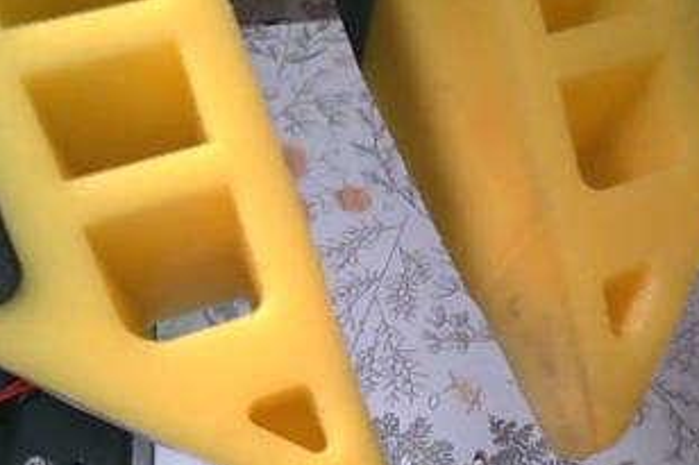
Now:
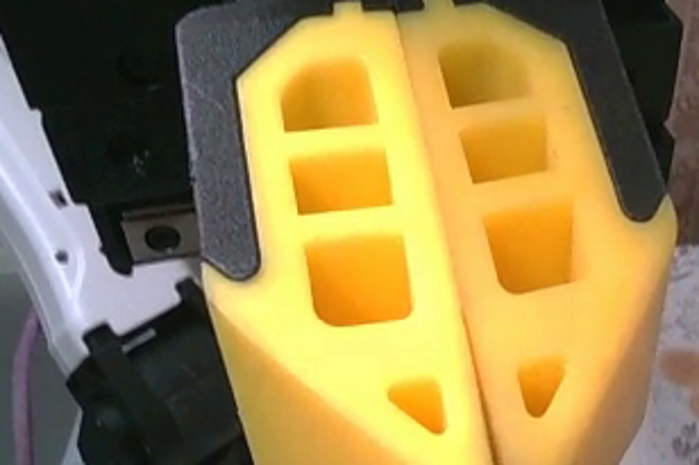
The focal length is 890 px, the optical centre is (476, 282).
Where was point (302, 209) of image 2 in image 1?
moved
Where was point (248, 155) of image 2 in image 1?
moved
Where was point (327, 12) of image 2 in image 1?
moved
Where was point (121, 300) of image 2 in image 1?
out of view
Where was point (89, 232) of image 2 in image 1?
out of view
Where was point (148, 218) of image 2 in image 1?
moved
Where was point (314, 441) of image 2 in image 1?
moved
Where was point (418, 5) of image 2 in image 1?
moved
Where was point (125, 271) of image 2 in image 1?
moved
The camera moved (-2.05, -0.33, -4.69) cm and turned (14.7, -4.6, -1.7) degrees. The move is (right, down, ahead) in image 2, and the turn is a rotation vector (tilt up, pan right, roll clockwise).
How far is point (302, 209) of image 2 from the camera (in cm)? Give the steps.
In image 1: it moved, so can't triangulate
Estimated depth ≈ 9.9 cm
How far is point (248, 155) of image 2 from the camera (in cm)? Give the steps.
In image 1: it moved, so can't triangulate
Estimated depth ≈ 9.5 cm
